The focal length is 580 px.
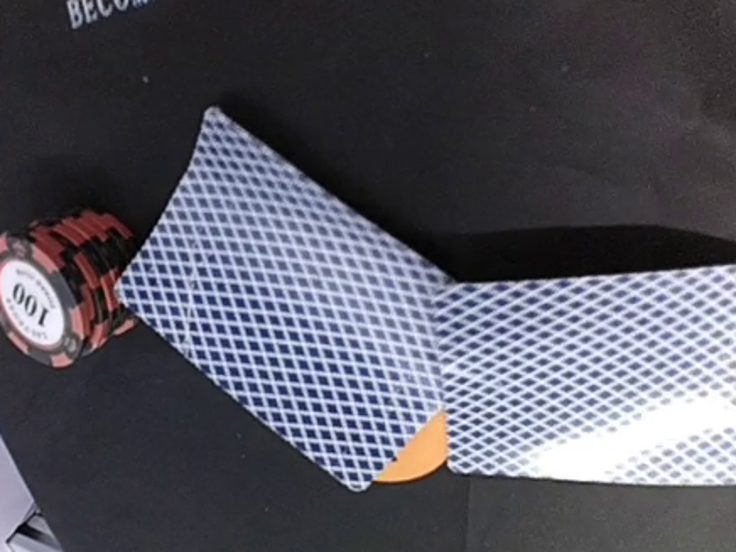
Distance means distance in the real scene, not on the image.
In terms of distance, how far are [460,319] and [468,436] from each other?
0.110 ft

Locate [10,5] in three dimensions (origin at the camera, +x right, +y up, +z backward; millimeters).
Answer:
(-97, 77, -127)

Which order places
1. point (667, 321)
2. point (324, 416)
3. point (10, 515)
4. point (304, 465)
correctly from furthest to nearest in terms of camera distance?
point (10, 515)
point (304, 465)
point (324, 416)
point (667, 321)

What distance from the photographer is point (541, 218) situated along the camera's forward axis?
115 mm

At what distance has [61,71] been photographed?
5.17 inches

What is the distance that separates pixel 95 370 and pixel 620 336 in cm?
15.8

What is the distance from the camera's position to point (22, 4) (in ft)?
0.411

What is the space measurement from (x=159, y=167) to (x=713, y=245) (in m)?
0.129

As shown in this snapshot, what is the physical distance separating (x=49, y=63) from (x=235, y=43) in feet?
0.191

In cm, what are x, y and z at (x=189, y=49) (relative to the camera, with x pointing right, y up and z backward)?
(-4.0, 5.2, -12.0)

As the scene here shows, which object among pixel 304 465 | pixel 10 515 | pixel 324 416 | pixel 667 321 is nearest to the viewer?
pixel 667 321

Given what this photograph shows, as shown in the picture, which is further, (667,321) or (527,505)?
(527,505)

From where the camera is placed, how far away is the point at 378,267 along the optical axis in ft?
0.408

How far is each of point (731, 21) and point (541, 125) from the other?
0.045m

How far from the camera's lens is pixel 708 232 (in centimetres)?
10.6

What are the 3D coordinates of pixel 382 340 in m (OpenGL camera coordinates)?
(0.003, -0.015, -0.131)

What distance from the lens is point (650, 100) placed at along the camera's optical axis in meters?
0.099

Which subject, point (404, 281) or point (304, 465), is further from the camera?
point (304, 465)

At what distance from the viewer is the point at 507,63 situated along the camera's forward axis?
10.4 cm

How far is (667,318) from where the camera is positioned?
0.370 feet

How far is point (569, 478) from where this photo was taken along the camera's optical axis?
5.39 inches

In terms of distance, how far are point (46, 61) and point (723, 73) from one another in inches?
6.29

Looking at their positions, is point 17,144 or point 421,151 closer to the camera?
point 421,151
